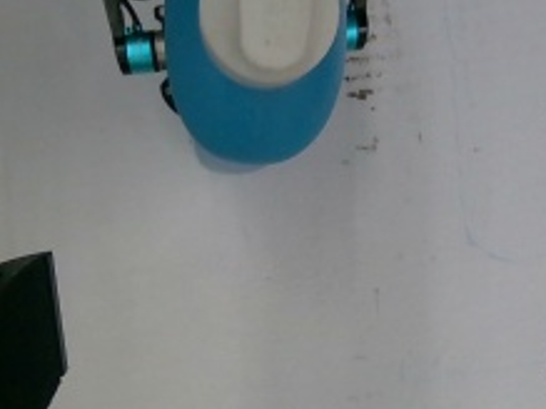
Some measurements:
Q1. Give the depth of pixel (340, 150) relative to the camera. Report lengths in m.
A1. 0.348

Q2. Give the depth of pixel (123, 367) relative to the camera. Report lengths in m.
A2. 0.328

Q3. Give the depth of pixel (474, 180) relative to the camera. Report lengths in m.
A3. 0.361

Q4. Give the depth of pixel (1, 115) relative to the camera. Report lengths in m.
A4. 0.319

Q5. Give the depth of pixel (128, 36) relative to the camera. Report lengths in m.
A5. 0.191

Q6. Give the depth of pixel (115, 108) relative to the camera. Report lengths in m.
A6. 0.329

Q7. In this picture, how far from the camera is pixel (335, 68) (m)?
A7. 0.156

